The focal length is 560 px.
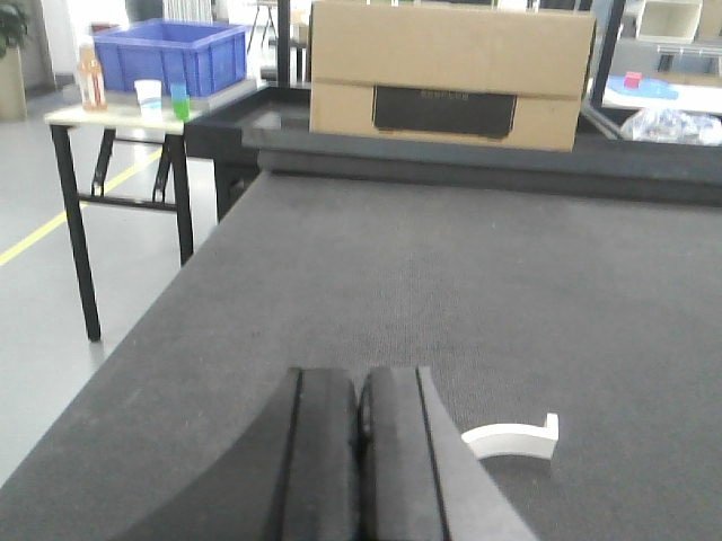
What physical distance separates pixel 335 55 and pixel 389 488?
3.123 feet

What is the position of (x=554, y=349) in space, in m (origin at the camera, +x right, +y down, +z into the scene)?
(0.210, 0.104, 0.567)

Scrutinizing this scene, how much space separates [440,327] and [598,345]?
0.160 m

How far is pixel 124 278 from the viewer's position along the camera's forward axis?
7.412ft

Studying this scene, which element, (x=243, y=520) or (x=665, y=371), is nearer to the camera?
(x=243, y=520)

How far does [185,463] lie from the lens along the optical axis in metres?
0.421

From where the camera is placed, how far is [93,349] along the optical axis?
6.094ft

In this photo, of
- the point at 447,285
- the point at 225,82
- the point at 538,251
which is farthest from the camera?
the point at 225,82

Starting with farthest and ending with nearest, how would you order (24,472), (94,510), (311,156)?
1. (311,156)
2. (24,472)
3. (94,510)

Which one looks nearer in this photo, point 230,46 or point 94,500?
point 94,500

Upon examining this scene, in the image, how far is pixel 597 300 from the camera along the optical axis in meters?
0.660

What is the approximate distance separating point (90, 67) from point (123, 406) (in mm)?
1251

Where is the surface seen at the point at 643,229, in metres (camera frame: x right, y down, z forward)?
(0.453, -0.026, 0.859)

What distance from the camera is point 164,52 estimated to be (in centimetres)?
149.7

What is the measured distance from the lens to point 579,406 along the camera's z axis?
492mm

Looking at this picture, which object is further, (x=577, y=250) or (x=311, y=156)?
(x=311, y=156)

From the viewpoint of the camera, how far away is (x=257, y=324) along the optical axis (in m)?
0.590

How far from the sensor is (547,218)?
34.88 inches

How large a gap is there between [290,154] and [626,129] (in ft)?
3.821

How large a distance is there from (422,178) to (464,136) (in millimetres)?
102

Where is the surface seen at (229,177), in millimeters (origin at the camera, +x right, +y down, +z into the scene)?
(-320, -191, 1554)

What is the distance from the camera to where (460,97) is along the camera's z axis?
96.5 centimetres

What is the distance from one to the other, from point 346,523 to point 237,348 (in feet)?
1.622
